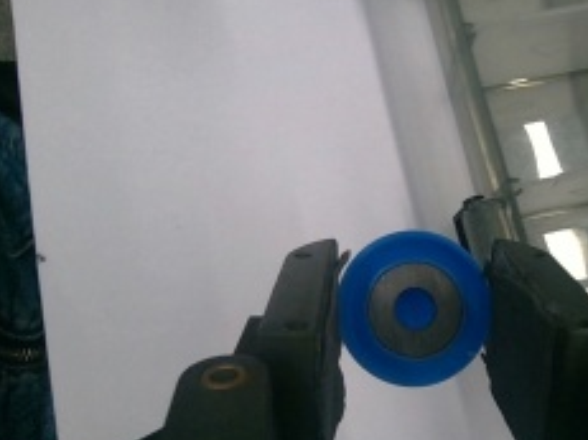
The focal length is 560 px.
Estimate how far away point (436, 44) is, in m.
0.204
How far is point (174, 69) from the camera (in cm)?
20.0
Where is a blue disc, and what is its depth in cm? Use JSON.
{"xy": [413, 247], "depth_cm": 8.8}
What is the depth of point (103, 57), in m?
0.201
